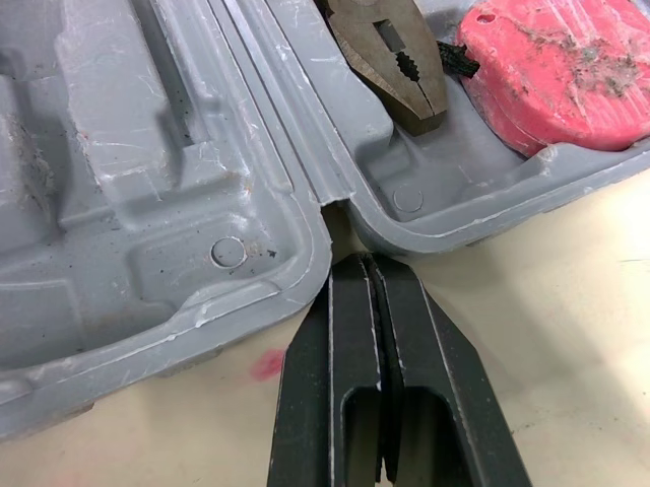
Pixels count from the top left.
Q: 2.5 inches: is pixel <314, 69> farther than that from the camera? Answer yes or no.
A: Yes
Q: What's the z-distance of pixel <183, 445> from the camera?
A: 3.2 inches
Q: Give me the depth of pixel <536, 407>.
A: 3.6 inches
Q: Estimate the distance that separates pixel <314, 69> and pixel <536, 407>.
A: 3.8 inches
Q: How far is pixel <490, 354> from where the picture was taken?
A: 3.8 inches
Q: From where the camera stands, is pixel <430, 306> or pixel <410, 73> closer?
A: Pixel <430, 306>
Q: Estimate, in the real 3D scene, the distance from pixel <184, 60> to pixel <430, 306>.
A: 3.1 inches
